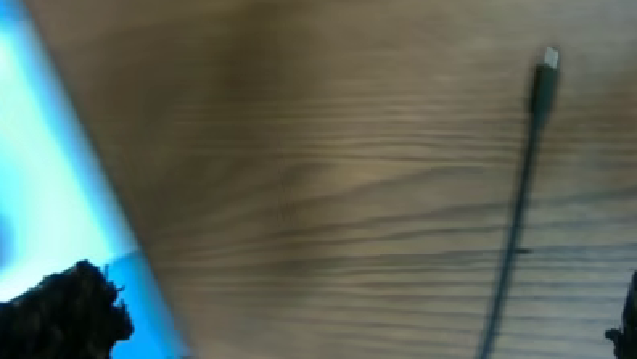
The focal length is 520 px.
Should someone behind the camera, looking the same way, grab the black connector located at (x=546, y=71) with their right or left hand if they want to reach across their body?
Left
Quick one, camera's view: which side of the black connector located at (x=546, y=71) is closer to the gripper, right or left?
Left
